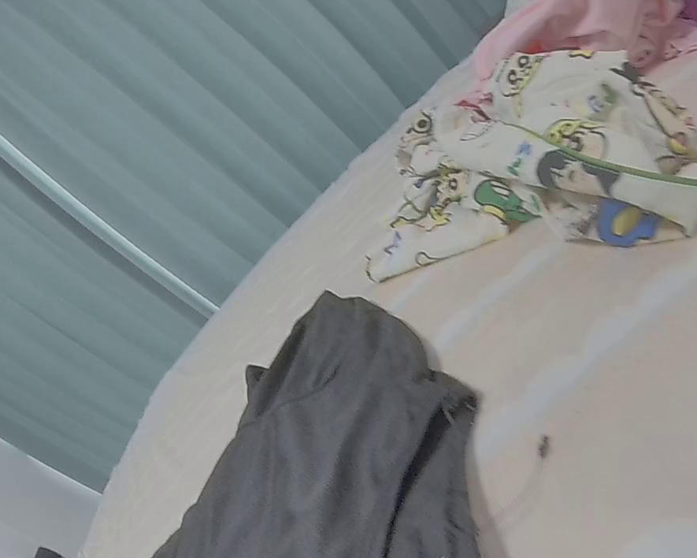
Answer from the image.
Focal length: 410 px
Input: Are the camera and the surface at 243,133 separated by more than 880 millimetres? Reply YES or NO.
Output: YES
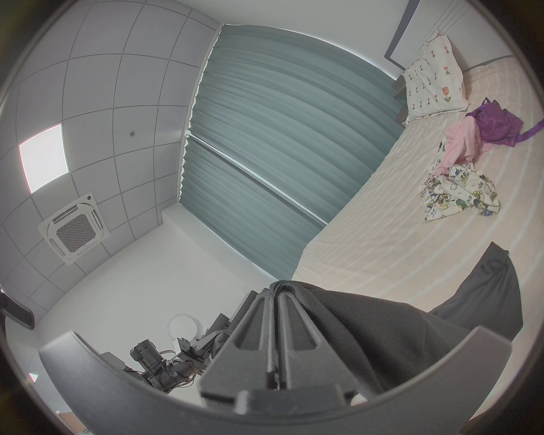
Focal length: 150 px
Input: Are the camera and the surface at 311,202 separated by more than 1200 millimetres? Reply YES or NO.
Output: YES
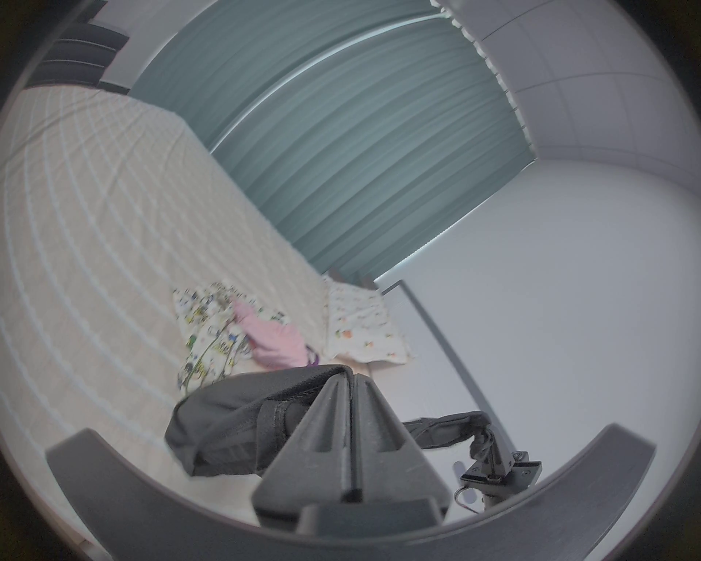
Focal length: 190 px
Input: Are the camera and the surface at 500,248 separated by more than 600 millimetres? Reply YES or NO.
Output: YES
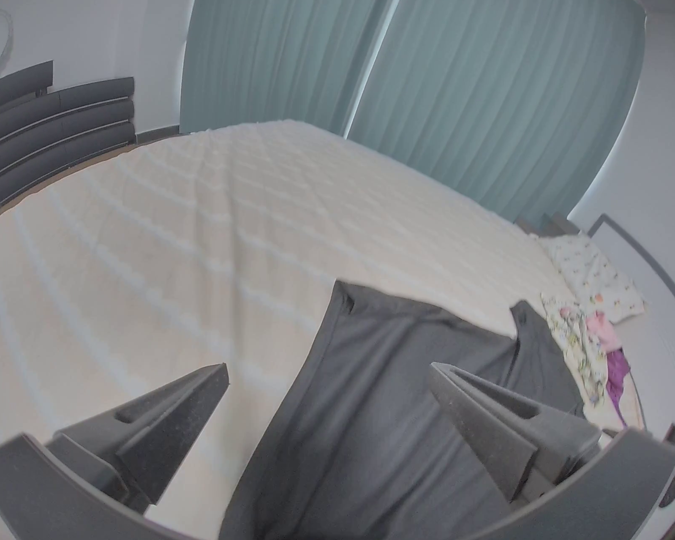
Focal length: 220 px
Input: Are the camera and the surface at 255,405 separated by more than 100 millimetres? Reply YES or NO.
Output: YES
